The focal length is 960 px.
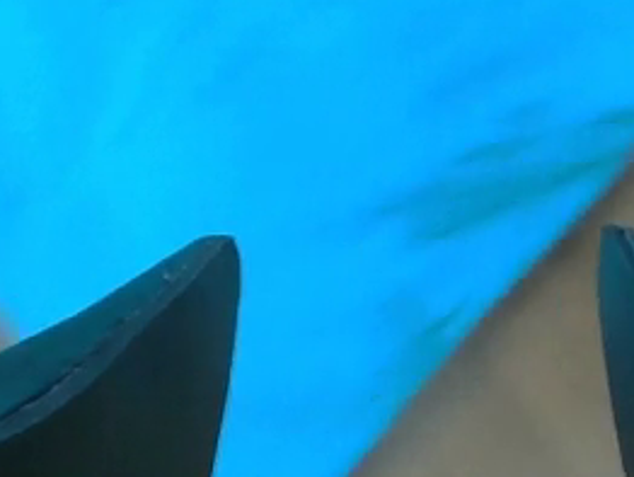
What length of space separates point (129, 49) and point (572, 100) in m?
0.12

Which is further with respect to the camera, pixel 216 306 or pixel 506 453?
pixel 506 453

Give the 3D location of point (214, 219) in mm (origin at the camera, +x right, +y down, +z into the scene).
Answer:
(-26, -6, 260)

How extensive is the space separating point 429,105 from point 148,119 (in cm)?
7.6

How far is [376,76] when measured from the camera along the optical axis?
24.2cm

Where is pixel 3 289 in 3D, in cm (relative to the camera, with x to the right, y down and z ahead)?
(-8.5, 1.3, 27.9)

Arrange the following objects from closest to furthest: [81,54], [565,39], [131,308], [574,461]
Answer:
[131,308] → [565,39] → [574,461] → [81,54]

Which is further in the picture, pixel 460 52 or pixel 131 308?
pixel 460 52

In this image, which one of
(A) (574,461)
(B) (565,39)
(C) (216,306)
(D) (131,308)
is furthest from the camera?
(A) (574,461)

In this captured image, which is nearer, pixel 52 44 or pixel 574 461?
pixel 574 461

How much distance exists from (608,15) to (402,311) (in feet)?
0.29

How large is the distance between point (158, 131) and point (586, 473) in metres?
0.14

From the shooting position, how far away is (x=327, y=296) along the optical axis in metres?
0.25

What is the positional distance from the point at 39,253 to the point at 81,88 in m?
0.05

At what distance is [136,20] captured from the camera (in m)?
0.26

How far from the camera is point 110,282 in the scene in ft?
0.88

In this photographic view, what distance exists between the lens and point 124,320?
11.1 cm

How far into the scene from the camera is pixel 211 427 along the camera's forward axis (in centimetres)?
13.9

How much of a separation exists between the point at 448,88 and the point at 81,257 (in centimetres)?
11.0

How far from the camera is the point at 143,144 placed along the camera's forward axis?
0.26 m

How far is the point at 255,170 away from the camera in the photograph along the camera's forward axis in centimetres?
25.6

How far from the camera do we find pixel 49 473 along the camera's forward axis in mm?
88

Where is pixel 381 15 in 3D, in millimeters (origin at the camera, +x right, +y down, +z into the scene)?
(16, -56, 239)
